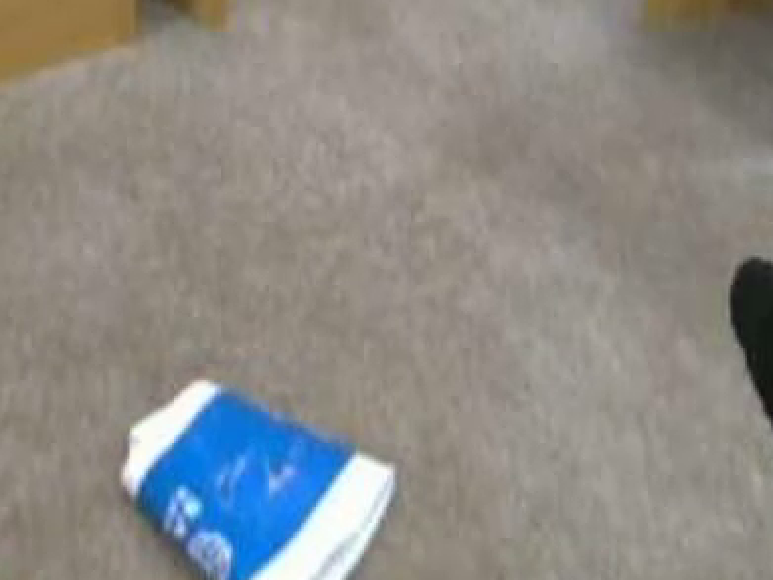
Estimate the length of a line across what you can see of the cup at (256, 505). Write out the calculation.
Actual span ≈ 12.5 cm
Edges: (143, 420), (350, 575)
Apparent span = √((350 − 143)² + (575 − 420)²) = 259 px
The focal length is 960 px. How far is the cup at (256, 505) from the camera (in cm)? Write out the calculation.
Distance = focal length × actual span / apparent span = 960 × 12.5 / 259 = 46.3 cm
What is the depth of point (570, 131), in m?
0.785
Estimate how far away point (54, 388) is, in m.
0.534
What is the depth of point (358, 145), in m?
0.735
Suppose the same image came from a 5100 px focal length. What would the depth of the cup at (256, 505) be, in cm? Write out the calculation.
Distance = focal length × actual span / apparent span = 5100 × 12.5 / 259 = 246.1 cm
